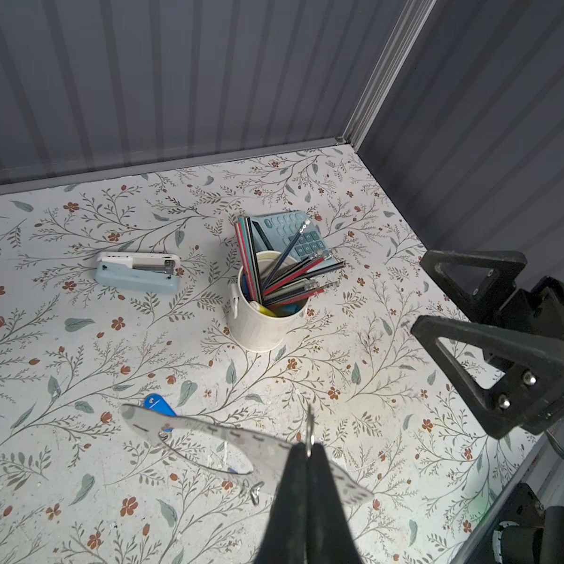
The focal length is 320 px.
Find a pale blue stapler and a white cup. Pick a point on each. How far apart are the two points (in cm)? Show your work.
Pale blue stapler: pixel (128, 271), depth ≈ 42.9 cm
White cup: pixel (256, 330), depth ≈ 40.7 cm
Offset across the image ≈ 19.1 cm
Depth offset = 42.9 - 40.7 = 2.2 cm
Straight-line distance = sqrt(offset across the image^2 + depth offset^2) = sqrt(19.1^2 + 2.2^2) = 19.2 cm
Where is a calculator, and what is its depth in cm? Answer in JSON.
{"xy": [275, 226], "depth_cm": 55.8}
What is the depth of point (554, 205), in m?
0.540
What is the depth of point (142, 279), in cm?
43.1
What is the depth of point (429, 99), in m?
0.659
